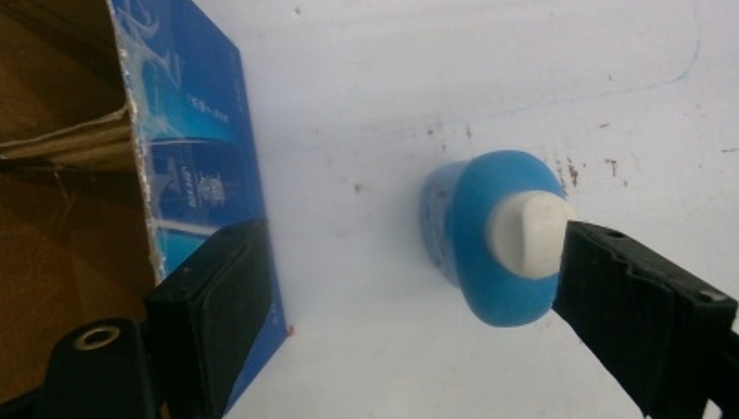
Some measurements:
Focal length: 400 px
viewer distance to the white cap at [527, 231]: 13.6 centimeters.
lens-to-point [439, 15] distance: 32.9 centimeters.
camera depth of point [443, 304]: 33.7 centimeters.
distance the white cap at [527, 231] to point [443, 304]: 21.3 centimeters.
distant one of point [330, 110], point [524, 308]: Point [330, 110].
